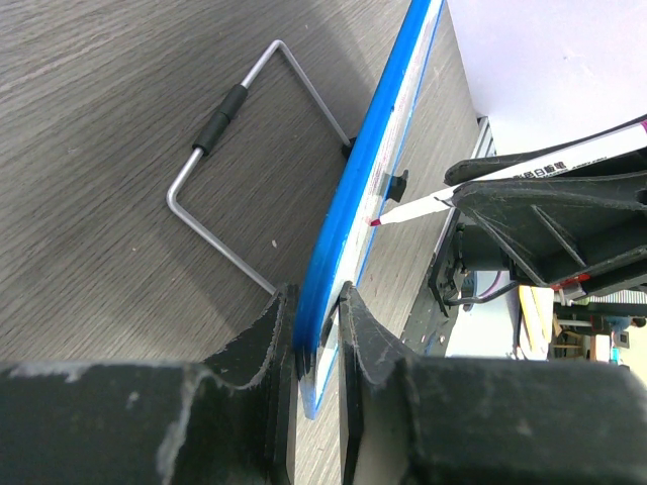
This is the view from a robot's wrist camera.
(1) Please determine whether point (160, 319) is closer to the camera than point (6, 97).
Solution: No.
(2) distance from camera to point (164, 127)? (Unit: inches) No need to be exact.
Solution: 8 in.
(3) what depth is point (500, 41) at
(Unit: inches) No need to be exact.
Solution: 24 in.
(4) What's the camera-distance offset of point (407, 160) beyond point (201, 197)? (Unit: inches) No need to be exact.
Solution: 8 in.
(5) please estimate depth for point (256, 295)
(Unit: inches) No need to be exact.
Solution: 10 in.
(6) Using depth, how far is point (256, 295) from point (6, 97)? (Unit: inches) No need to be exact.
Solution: 6 in.
